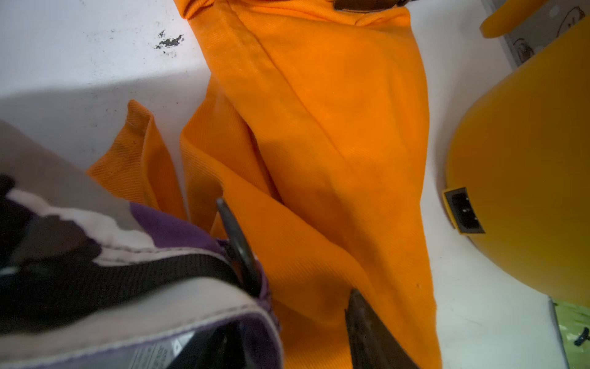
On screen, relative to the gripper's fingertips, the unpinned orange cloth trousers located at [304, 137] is higher.
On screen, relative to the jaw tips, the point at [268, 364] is lower.
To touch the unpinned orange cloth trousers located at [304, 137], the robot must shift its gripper 0.01 metres to the right, 0.05 metres up and 0.07 metres forward.
